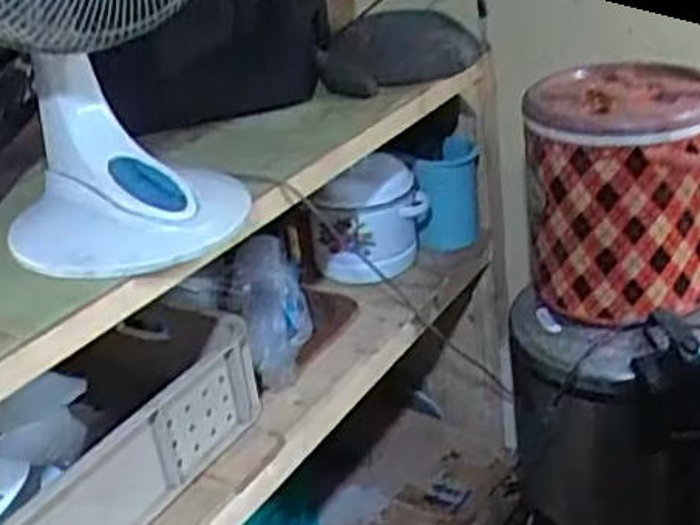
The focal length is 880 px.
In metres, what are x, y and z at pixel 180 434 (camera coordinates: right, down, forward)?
(-0.201, 0.204, 1.042)

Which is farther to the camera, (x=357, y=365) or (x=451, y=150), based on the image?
(x=451, y=150)

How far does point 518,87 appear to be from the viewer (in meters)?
1.581

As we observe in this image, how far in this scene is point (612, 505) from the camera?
127.7 cm

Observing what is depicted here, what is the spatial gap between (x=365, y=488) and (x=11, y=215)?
37.96 inches

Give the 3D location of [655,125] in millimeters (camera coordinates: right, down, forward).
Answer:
(413, -185, 1181)

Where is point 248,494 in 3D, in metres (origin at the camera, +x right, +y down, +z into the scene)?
(-0.124, 0.282, 1.069)

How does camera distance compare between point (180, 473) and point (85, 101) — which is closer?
point (85, 101)

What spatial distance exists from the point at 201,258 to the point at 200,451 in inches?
11.28

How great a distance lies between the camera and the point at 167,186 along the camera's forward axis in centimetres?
91.8

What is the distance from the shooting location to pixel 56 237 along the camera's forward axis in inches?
35.45

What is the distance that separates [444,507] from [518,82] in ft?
2.667

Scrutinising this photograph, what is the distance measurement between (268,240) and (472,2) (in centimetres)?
83.8

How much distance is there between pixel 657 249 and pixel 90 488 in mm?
795

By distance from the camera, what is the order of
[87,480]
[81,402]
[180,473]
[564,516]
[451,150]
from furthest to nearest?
1. [451,150]
2. [564,516]
3. [81,402]
4. [180,473]
5. [87,480]

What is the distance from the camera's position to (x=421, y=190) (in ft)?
4.935

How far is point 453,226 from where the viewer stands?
1.563m

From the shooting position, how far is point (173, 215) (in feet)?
2.925

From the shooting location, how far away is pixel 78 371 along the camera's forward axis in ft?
3.772

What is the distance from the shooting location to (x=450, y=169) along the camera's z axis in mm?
1552

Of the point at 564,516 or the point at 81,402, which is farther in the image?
the point at 564,516

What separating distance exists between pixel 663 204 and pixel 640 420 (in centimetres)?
29.0

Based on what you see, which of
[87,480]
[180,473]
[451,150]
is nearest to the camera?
[87,480]
